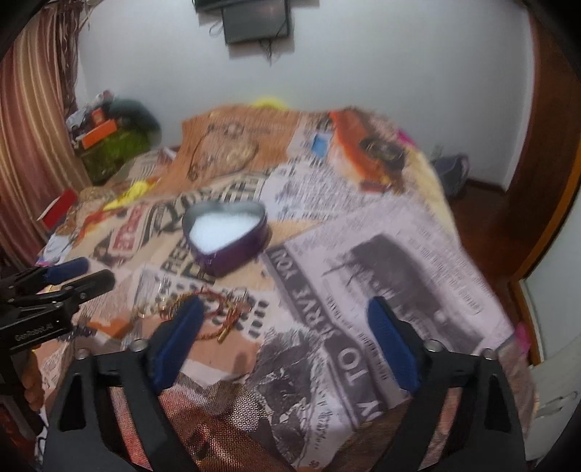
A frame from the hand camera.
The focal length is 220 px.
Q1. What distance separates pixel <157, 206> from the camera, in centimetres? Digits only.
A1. 33.8

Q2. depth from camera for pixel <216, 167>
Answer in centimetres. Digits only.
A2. 57.4

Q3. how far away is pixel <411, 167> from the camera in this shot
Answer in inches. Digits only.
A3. 21.0

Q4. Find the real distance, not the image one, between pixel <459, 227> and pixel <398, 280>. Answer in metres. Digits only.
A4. 1.269

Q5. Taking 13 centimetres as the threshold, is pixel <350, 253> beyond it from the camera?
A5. Yes

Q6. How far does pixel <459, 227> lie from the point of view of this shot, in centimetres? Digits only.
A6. 103.0

